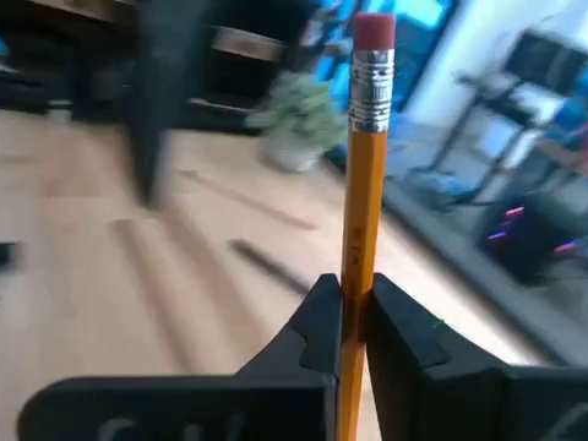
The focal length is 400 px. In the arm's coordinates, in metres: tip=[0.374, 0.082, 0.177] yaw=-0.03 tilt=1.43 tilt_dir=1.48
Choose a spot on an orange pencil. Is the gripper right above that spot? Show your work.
Orange pencil: at (360, 210)
Spot straight below the gripper: below the image
Error right in the image ≈ -0.012 m
Error up in the image ≈ -0.010 m, ignoring height (the point only appears above the landing spot because of the viewpoint)
Image right, in the arm's axes = (cos(yaw), sin(yaw)) = (cos(-0.03), sin(-0.03)) = (1.000, -0.030)
Image up, in the arm's axes = (-sin(yaw), cos(yaw)) = (0.030, 1.000)
Move = error right × image right + error up × image up = -0.012 × (1.000, -0.030) + (-0.010) × (0.030, 1.000) = (-0.012, -0.010) m
Target = tip + move = (0.374, 0.082) + (-0.012, -0.010) = (0.362, 0.072) m
Length of the move = √((-0.012)² + (-0.010)²) = 0.016 m
Lined up (within 0.02 m)? 0.016 < 0.02, so yes
